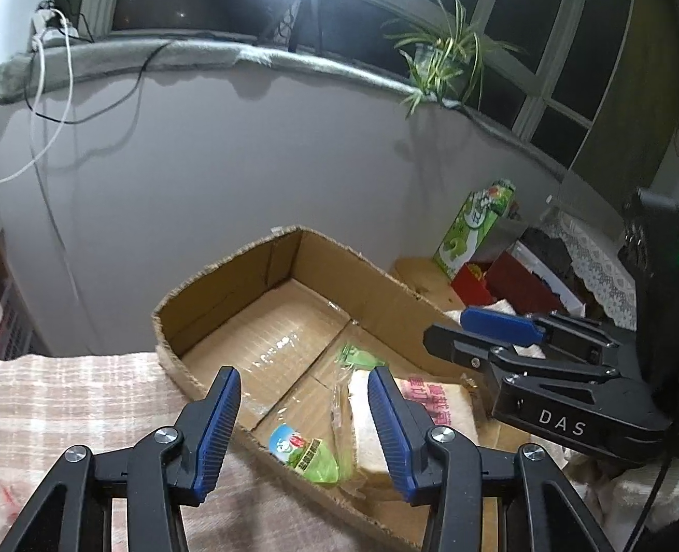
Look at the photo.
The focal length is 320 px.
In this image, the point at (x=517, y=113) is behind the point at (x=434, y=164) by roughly 92.7 centimetres.
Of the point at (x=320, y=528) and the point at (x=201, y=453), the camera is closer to the point at (x=201, y=453).
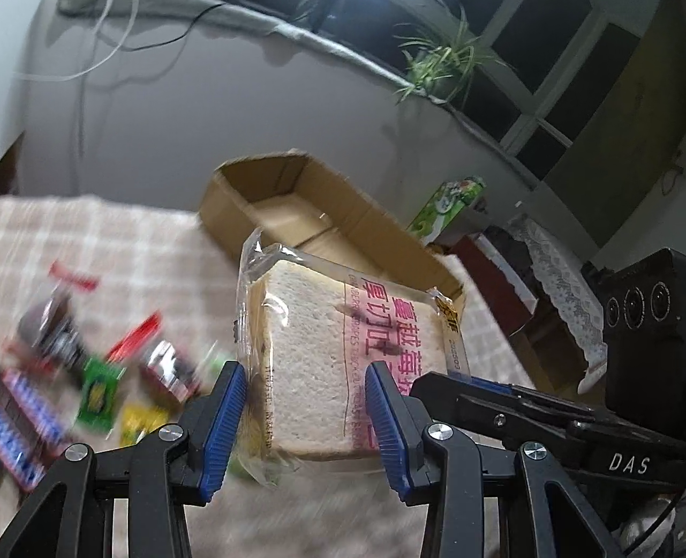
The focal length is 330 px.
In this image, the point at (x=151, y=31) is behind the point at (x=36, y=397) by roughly 27.3 centimetres.
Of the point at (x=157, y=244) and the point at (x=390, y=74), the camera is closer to the point at (x=157, y=244).
